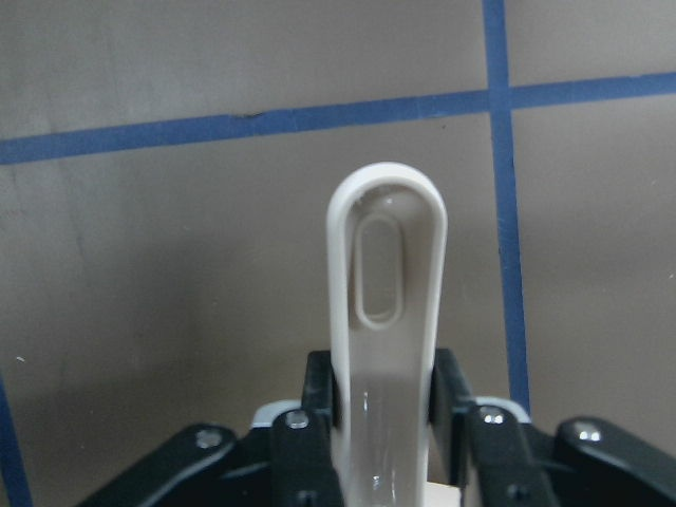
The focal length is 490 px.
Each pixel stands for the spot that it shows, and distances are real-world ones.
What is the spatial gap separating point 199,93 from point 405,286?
0.125 metres

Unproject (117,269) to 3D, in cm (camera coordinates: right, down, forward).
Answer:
(-9.9, 0.8, 21.3)

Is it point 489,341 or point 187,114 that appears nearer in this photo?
point 187,114

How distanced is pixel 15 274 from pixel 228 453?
16.1 centimetres

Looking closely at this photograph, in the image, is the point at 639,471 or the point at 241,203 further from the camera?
the point at 241,203

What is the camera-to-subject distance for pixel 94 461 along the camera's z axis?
0.735 ft

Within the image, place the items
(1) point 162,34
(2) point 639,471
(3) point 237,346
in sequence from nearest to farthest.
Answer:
(2) point 639,471, (1) point 162,34, (3) point 237,346

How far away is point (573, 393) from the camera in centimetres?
24.5

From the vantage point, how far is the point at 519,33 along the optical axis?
217 mm

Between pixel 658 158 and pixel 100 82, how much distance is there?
9.86 inches

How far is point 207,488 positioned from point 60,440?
164 millimetres

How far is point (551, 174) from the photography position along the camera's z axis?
0.746 ft

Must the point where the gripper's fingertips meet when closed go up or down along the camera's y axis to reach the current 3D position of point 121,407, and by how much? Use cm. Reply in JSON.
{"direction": "down", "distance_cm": 3.1}

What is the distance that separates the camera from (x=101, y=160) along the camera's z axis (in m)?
0.206

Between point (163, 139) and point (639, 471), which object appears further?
point (163, 139)

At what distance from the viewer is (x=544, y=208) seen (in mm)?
229

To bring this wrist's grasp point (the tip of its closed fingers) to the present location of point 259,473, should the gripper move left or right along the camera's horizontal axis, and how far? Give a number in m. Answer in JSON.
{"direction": "left", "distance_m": 0.029}

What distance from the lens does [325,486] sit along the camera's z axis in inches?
3.10

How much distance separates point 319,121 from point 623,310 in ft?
0.564

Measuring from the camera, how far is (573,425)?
0.345 feet

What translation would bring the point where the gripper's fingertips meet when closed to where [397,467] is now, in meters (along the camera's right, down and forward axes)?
(0.006, 0.033, 0.006)

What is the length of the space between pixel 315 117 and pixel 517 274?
0.117 m

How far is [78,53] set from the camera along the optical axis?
199 millimetres

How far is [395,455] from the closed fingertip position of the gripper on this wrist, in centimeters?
3.0

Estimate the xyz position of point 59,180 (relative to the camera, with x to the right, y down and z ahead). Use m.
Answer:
(-0.119, -0.030, 0.205)

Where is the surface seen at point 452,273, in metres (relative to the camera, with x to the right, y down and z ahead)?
(0.049, 0.010, 0.229)

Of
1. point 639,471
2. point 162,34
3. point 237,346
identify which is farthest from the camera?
point 237,346
